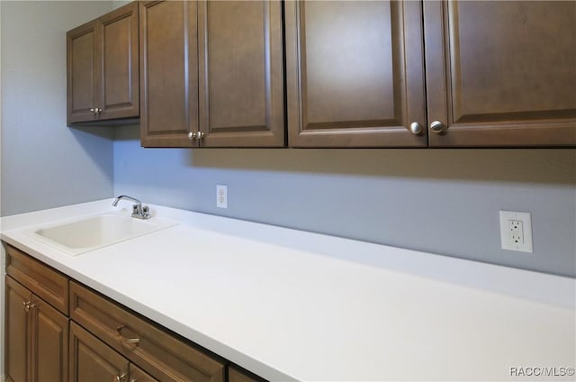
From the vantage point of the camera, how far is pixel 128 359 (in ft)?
3.01

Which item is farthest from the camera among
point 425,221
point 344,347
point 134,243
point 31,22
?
point 31,22

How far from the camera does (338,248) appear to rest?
3.91 feet

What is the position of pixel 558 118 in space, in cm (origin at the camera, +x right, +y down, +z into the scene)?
(58, -15, 62)

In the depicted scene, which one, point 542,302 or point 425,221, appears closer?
point 542,302

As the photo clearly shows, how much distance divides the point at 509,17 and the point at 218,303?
1021mm

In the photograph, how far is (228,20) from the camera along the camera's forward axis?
43.5 inches

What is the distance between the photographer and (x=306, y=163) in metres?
1.29

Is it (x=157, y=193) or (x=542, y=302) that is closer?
(x=542, y=302)

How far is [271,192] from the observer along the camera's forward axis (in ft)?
4.61

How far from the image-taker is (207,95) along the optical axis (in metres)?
1.18

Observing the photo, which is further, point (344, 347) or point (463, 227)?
point (463, 227)

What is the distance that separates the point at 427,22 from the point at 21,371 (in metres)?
2.32

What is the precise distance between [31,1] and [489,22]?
233 centimetres

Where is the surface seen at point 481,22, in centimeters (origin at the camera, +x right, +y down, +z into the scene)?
(46, -40, 69)

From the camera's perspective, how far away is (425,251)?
1041mm

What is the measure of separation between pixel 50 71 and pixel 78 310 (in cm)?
153

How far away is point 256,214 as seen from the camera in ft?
4.77

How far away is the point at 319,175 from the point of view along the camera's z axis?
126cm

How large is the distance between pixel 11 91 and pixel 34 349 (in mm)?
1393

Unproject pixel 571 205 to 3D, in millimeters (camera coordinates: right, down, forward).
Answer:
(801, 42, 822)

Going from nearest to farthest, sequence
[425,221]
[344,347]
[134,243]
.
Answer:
[344,347] < [425,221] < [134,243]

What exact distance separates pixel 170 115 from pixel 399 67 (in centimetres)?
97
